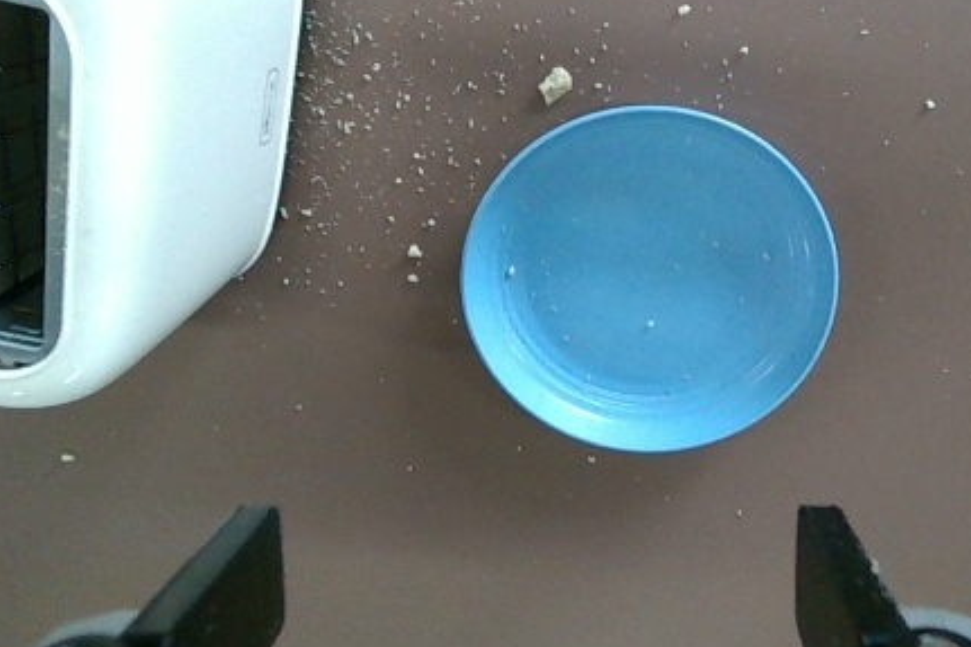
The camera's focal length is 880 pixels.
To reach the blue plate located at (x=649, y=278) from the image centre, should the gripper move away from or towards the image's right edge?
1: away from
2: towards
2
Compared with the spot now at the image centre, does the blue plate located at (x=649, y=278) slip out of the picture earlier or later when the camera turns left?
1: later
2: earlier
2
